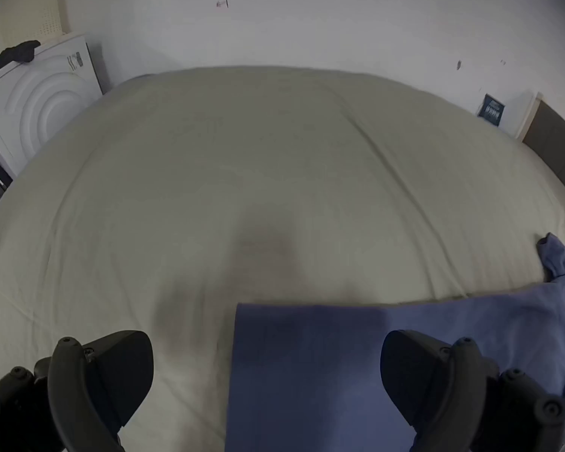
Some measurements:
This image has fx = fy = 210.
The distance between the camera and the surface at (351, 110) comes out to 13.9 inches.
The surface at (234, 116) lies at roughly 12.4 inches from the camera.
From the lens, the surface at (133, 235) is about 7.0 inches away.
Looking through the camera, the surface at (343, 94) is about 16.3 inches away.
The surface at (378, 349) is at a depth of 5.2 inches.
